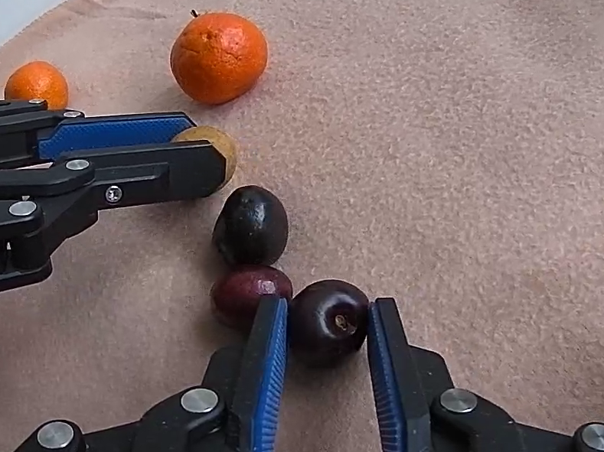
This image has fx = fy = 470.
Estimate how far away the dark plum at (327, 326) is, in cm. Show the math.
Physical span ≈ 2.4 cm
Opposite edges: (326, 367), (330, 280)
Span in pixels = √((330 - 326)² + (367 - 280)²) = 87 px
Distance from the camera = focal length · physical span / span in pixels = 470 · 2.4 / 87 = 13.0 cm
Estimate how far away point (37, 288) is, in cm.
16.6
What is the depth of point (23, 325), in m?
0.157
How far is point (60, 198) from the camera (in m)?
0.110
